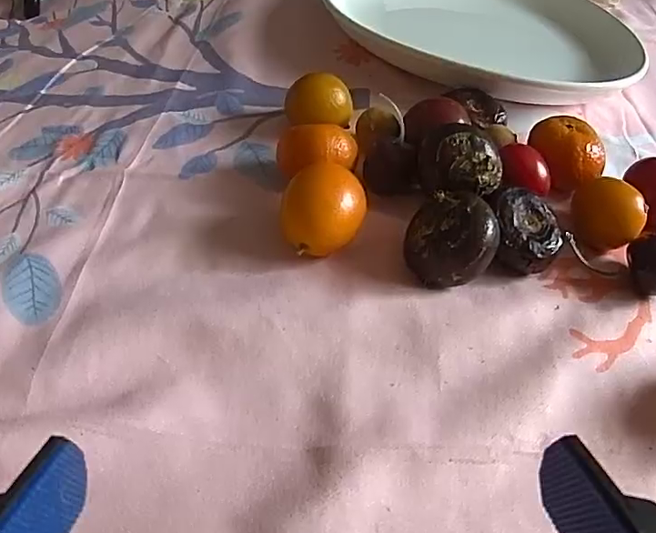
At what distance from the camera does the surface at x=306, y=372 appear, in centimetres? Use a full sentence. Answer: From the viewpoint of this photo, the surface at x=306, y=372 is 20.1 centimetres away.
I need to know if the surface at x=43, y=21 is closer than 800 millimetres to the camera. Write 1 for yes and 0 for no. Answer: 1
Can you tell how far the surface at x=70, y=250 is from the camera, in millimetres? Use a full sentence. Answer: The distance from the camera to the surface at x=70, y=250 is 238 millimetres.
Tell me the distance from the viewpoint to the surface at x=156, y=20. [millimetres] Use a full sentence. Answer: From the viewpoint of this photo, the surface at x=156, y=20 is 421 millimetres away.
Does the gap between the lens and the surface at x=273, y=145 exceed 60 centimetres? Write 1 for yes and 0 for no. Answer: 0
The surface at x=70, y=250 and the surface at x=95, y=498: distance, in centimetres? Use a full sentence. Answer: A string stretched from the surface at x=70, y=250 to the surface at x=95, y=498 would measure 12.2 centimetres.
